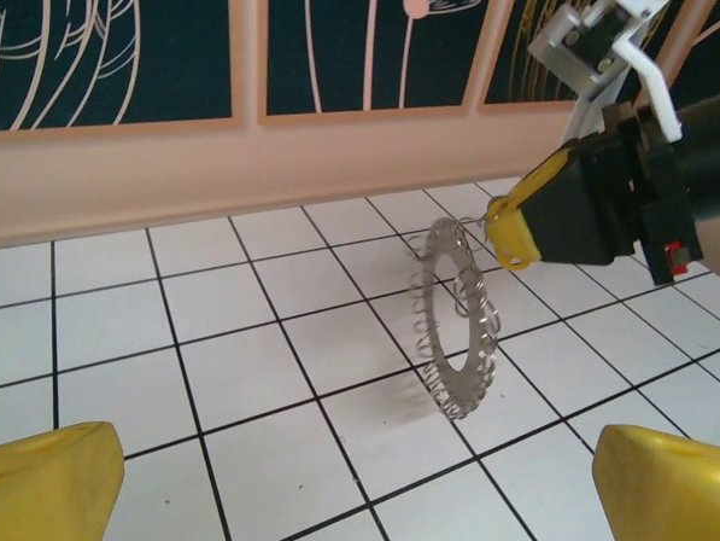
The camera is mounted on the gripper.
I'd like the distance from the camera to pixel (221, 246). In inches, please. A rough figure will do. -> 22 inches
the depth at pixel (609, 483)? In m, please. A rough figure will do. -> 0.09 metres
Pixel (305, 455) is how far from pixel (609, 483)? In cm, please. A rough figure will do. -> 31 centimetres
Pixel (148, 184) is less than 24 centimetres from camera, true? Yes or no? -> no
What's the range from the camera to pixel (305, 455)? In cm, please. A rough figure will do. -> 37 centimetres
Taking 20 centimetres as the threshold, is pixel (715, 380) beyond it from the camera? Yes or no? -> yes
